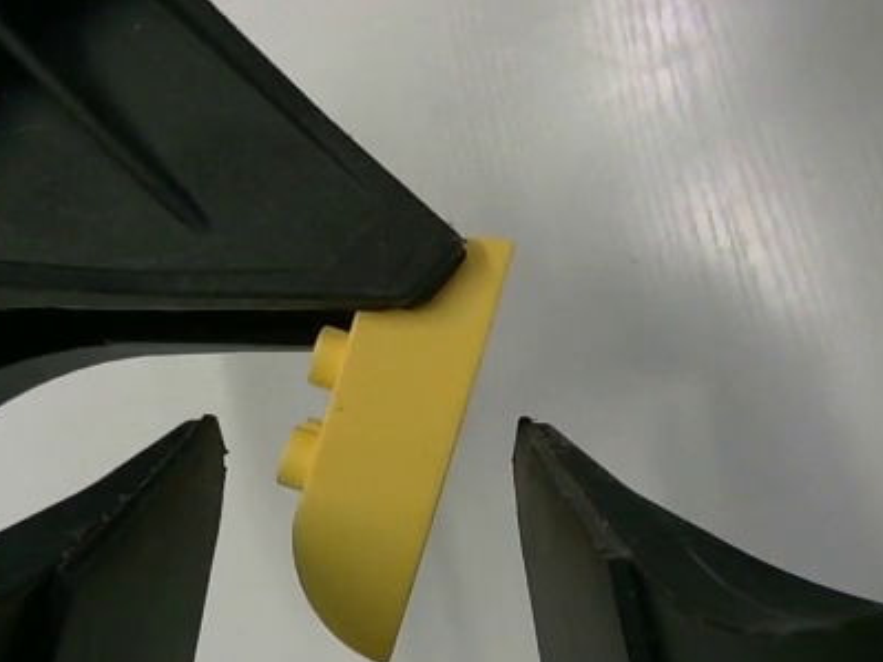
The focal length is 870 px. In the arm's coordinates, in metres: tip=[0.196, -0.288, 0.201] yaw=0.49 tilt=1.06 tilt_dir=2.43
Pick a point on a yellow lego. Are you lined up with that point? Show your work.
Yellow lego: pixel (392, 446)
Where the gripper would land, going straight down: (365, 443)
Error right in the picture ≈ 0.018 m
Error up in the picture ≈ 0.000 m
Picture right, in the arm's axes = (cos(yaw), sin(yaw)) = (cos(0.49), sin(0.49)) = (0.882, 0.471)
Picture up, in the arm's axes = (-sin(yaw), cos(yaw)) = (-0.471, 0.882)
Move = error right × picture right + error up × picture up = 0.018 × (0.882, 0.471) + 0.000 × (-0.471, 0.882) = (0.016, 0.008) m
Goal = tip + move = (0.196, -0.288) + (0.016, 0.008) = (0.212, -0.280) m
Length of the move = √(0.016² + 0.008²) = 0.018 m
Lined up (within 0.02 m)? 0.018 < 0.02, so yes
